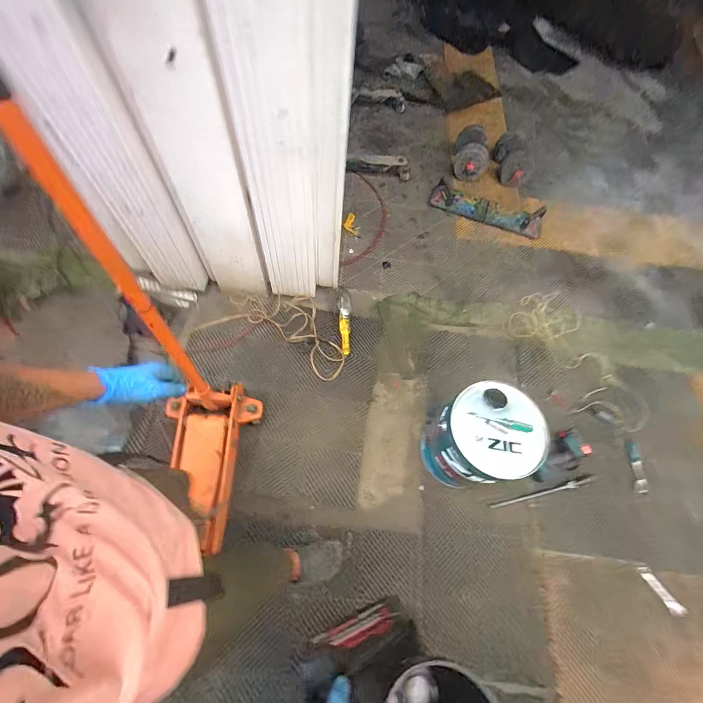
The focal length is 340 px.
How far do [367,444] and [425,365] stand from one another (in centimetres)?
44.2

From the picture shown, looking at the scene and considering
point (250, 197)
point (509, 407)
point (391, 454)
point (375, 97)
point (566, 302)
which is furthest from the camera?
point (375, 97)

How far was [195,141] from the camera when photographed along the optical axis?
0.988 metres

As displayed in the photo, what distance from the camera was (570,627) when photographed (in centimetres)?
114.0

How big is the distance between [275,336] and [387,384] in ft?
1.737

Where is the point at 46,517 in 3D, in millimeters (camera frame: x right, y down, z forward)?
(-231, 125, 257)

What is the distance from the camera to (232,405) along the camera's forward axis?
4.009 ft

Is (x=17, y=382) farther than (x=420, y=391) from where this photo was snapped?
No

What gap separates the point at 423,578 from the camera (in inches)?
45.15

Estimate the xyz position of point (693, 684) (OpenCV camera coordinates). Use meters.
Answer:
(1.080, 1.053, 1.075)

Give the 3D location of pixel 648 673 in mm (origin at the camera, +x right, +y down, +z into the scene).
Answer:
(952, 1035, 1091)

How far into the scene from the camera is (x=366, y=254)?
1765mm

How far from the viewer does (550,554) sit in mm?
1224

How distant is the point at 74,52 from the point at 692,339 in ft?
8.154

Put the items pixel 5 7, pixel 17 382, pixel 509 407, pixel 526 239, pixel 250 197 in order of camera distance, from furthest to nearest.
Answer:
pixel 526 239 > pixel 250 197 > pixel 509 407 > pixel 5 7 > pixel 17 382

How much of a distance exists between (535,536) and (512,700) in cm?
47.4

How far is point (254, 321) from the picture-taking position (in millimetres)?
1493

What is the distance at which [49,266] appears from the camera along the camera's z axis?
149.3 centimetres

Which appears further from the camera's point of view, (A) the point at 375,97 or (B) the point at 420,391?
(A) the point at 375,97

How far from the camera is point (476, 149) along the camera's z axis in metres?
1.916

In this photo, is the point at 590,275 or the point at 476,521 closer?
the point at 476,521

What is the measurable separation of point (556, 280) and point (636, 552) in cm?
119.5

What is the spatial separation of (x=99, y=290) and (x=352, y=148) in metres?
1.598
